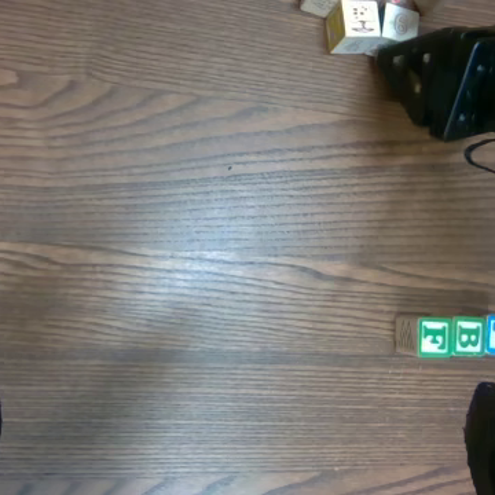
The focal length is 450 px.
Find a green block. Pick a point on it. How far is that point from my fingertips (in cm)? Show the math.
Where the fingertips would meet: at (221, 406), depth ≈ 9.5 cm
Green block: at (433, 327), depth ≈ 33.8 cm
Ahead = object depth - fingertip depth = 33.8 - 9.5 = 24.3 cm
Right of the fingertips ≈ 15.9 cm
Down from the fingertips ≈ 2.7 cm
Distance = √(ahead² + right² + down²) = √(24.3² + 15.9² + 2.7²) = 29.2 cm
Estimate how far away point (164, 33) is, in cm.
34.1
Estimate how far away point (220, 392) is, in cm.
33.1
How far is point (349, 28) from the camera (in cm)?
34.2
